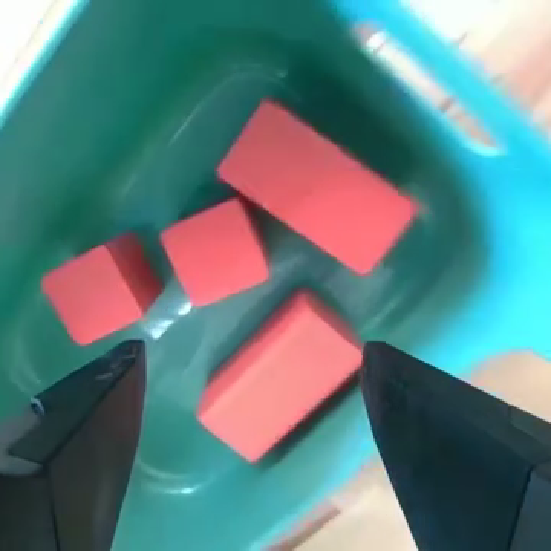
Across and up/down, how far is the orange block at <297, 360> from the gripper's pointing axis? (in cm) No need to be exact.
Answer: right 2, down 3
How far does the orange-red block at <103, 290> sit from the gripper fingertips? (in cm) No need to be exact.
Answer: 9
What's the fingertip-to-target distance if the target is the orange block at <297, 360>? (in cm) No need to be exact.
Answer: 7
